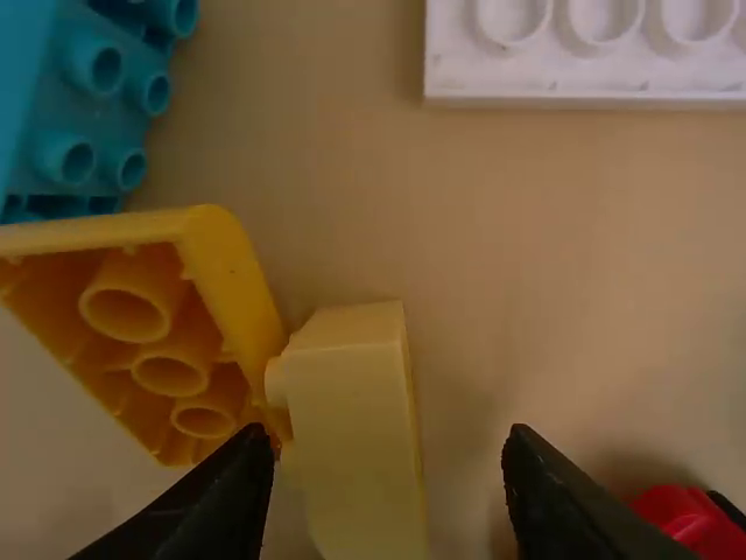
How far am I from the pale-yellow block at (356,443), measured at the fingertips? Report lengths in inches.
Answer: 0.7 in
